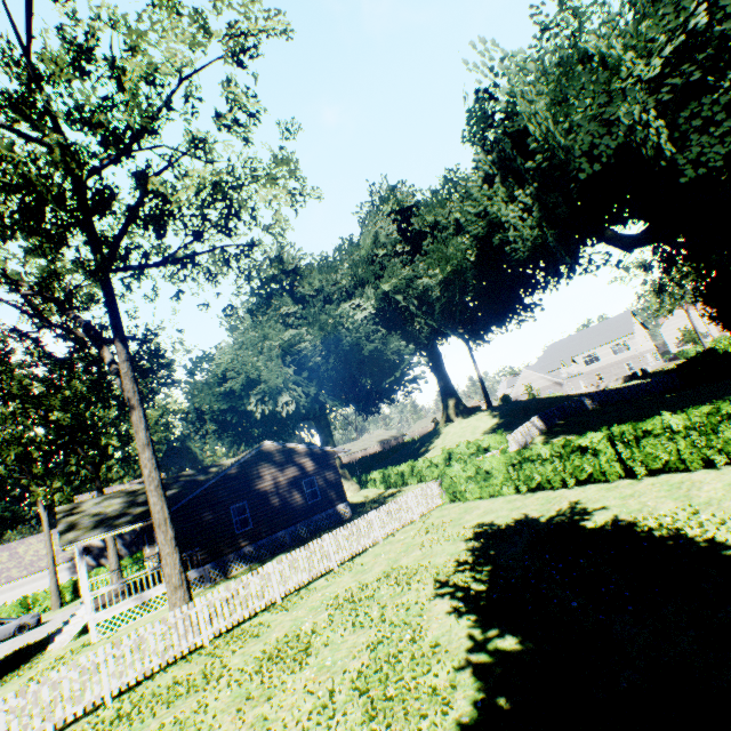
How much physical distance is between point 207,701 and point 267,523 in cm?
1506

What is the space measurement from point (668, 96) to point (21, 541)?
234 feet

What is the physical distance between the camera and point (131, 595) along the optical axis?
1905cm

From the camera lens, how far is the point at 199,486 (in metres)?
22.7

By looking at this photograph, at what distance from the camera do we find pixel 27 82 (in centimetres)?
1089

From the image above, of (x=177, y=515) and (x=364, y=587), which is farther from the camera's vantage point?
(x=177, y=515)

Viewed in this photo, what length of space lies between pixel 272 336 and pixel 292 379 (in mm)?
6442

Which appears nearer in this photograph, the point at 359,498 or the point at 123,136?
the point at 123,136

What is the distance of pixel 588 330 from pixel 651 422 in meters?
68.9

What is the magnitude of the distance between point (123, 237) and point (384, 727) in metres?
16.0

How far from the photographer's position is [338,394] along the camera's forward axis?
119ft

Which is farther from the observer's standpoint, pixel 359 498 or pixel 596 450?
pixel 359 498

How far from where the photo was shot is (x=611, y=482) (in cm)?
1339

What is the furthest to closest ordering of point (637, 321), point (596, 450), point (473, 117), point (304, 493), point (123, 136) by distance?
point (637, 321), point (473, 117), point (304, 493), point (596, 450), point (123, 136)

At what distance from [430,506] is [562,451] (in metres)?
7.23

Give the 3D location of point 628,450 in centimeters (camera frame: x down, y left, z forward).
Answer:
(299, -925, 1284)

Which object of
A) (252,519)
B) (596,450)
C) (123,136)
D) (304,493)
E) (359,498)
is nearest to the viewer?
(123,136)

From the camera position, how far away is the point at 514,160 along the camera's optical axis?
23.1m

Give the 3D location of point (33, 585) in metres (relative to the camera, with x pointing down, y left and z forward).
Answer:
(25.53, 38.53, 42.44)

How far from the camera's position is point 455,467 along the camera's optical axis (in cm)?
1838

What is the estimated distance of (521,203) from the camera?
2217 cm

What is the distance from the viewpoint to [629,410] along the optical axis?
89.0ft

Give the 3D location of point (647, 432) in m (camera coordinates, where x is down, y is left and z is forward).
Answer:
(2.26, -9.54, 12.38)
